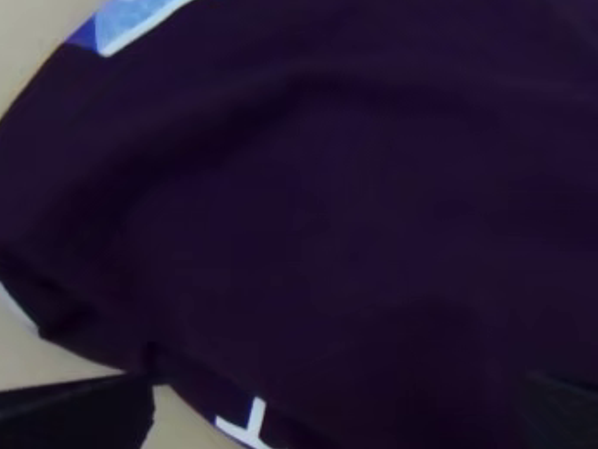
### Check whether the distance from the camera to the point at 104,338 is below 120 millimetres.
No

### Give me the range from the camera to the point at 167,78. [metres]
About 0.172 metres

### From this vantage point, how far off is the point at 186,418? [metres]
About 0.199 metres

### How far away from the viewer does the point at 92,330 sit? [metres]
About 0.195 metres

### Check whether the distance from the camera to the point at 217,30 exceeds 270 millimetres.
No

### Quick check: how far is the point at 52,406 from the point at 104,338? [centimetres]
About 12.6 centimetres

